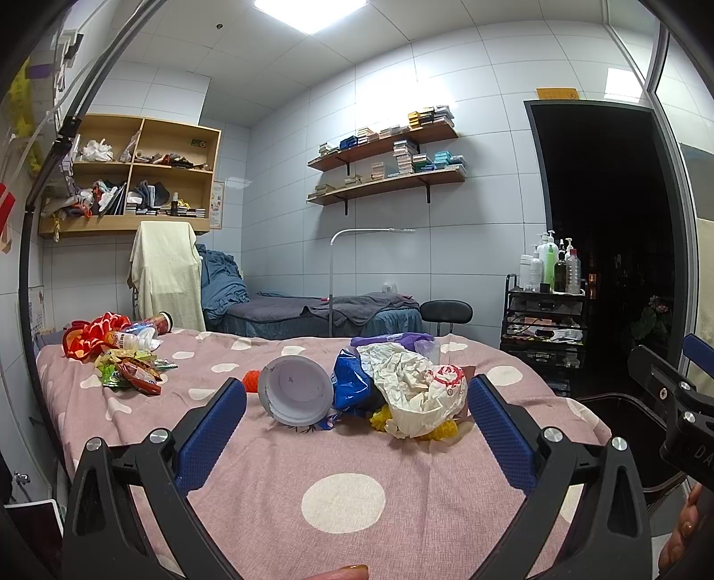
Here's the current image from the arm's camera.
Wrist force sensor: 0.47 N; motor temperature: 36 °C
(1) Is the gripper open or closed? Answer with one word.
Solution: Open
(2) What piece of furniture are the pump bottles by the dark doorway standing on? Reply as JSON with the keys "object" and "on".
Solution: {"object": "pump bottles", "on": "black rolling cart"}
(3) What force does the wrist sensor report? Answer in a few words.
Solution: 0.47 N
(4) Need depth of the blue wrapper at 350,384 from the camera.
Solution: 0.325 meters
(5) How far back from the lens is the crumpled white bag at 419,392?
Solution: 0.293 meters
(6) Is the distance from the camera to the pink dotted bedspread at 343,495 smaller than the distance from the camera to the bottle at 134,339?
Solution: Yes
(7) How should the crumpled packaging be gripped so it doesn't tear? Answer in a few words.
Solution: Gently, with a light pinch
